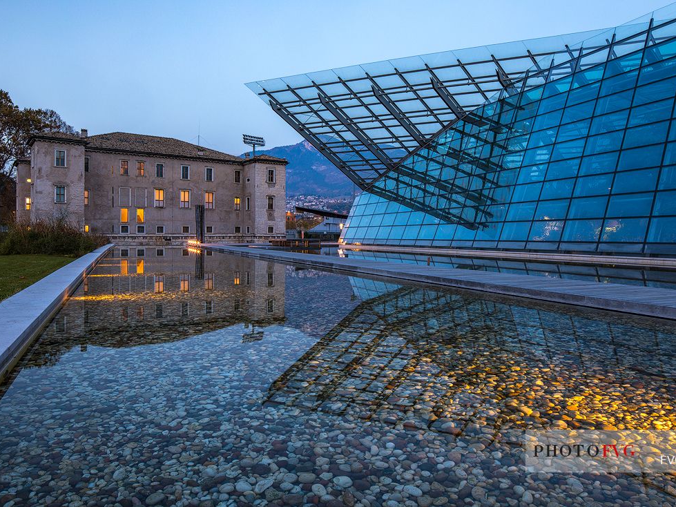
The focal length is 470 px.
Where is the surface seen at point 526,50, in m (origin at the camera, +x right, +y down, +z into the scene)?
(10.56, -11.38, 26.41)

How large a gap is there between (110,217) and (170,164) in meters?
9.86

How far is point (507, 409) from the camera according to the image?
402 centimetres

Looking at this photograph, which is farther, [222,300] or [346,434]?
[222,300]

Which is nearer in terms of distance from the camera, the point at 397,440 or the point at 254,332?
the point at 397,440

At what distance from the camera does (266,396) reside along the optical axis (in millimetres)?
4270

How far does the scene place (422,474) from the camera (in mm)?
2925

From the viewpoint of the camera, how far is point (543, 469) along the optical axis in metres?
3.01

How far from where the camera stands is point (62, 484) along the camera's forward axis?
2818 millimetres

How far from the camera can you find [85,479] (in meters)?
2.88

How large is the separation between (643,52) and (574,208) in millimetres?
8531

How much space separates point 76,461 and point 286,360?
2.63 meters

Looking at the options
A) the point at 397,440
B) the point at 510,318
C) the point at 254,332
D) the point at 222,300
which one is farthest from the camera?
the point at 222,300

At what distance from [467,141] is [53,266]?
2620cm

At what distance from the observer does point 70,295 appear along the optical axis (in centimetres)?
1092

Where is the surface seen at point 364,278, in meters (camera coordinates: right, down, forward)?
(0.89, 0.80, 15.50)

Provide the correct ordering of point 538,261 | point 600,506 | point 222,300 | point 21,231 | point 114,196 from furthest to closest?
point 114,196 → point 21,231 → point 538,261 → point 222,300 → point 600,506

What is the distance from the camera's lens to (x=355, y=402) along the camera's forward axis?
4159mm

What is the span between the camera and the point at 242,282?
46.3ft

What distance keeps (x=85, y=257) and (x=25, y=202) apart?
43013mm

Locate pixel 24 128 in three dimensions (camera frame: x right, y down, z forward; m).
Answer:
(-38.44, -15.38, 58.71)

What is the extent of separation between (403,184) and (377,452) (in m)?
36.8
